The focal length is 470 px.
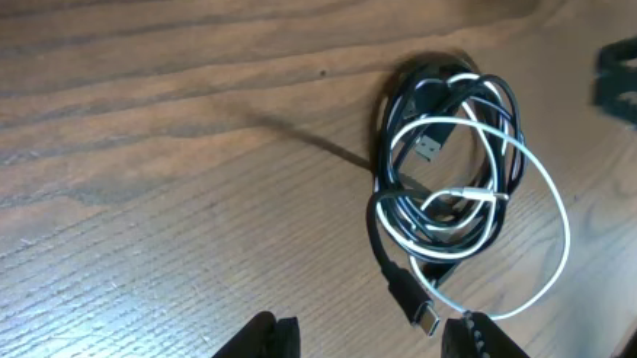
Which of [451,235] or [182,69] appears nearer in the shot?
[182,69]

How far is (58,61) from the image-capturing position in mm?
184

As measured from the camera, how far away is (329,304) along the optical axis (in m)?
0.262

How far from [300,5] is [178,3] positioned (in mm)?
61

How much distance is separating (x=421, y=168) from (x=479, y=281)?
107mm

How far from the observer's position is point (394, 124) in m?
0.266

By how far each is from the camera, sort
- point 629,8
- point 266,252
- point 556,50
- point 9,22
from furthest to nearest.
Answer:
point 629,8, point 556,50, point 266,252, point 9,22

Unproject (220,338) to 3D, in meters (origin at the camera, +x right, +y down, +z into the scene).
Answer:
(-0.045, 0.074, 0.227)

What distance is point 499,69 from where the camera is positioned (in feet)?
1.105

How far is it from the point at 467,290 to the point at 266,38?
0.223 m

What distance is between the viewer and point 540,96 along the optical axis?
0.371 meters

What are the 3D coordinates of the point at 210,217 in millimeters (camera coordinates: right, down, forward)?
(-48, 17, 220)

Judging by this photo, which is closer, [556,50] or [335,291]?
[335,291]

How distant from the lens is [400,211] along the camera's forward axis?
0.272 meters

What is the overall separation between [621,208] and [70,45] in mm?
520

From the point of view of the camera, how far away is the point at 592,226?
440 millimetres

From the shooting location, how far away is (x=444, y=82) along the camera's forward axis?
282mm

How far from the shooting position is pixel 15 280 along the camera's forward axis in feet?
0.594

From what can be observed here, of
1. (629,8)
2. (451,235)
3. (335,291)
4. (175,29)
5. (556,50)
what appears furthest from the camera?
(629,8)

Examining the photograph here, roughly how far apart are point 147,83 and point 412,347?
221 mm

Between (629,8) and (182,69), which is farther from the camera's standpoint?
(629,8)

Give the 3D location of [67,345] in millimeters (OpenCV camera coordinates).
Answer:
(-95, 64, 192)

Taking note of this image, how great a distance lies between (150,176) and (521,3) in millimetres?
299
